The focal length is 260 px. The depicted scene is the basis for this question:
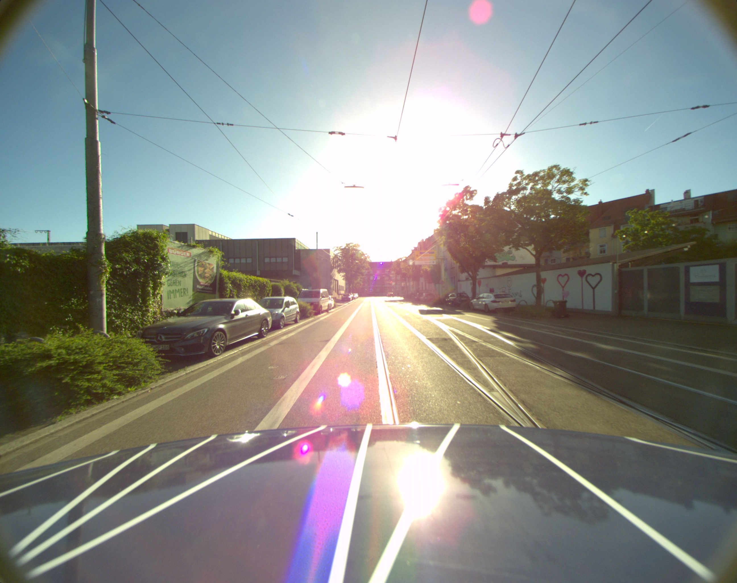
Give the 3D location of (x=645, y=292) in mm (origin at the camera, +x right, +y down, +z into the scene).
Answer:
(12476, -75, 11701)

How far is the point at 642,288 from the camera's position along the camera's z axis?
11.9 metres

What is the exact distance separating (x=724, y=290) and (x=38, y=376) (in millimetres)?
17848

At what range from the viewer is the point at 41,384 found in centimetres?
353

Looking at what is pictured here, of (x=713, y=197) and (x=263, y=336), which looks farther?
(x=713, y=197)

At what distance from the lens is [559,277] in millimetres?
16763

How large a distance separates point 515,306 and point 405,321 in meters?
9.10

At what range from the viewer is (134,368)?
4.46 meters

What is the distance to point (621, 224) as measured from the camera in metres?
50.3

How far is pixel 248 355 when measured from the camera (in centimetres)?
732

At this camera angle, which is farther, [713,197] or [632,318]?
[713,197]

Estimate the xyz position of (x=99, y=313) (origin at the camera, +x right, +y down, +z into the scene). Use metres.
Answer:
(-7.17, 0.51, 6.85)

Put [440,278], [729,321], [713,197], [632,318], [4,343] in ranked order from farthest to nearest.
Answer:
[713,197] > [440,278] > [632,318] > [729,321] > [4,343]

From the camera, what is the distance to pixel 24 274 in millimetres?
5553

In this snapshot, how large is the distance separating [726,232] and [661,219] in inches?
560

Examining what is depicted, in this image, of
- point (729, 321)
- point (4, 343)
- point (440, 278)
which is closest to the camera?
point (4, 343)

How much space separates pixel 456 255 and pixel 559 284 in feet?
28.6

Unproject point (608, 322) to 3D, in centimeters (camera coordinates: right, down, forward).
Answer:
(1092, 128, 1182)

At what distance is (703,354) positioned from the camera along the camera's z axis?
21.4ft

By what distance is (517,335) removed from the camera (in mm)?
9444

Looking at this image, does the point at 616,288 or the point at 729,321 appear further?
the point at 616,288

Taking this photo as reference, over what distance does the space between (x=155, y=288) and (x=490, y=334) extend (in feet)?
39.8

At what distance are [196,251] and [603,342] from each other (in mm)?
15764
